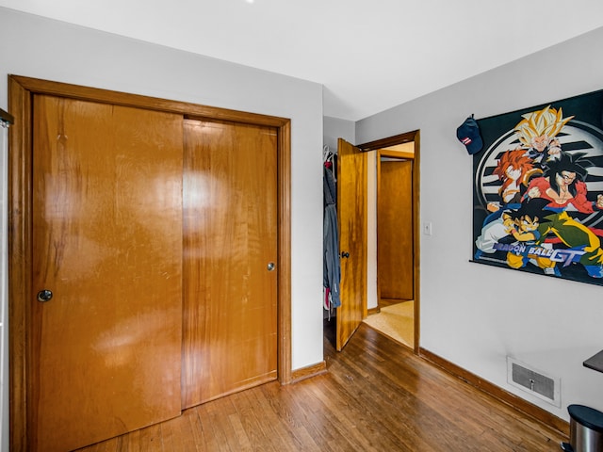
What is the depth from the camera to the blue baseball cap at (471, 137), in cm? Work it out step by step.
Edges: (462, 122), (480, 151)
True size across the view ≈ 24.9 cm
Size in the image = √((480 − 462)² + (151 − 122)²) = 34 px
Focal length ≈ 300 px
Distance from the camera = focal length × true size / size in the image = 300 × 24.9 / 34 = 219.7 cm
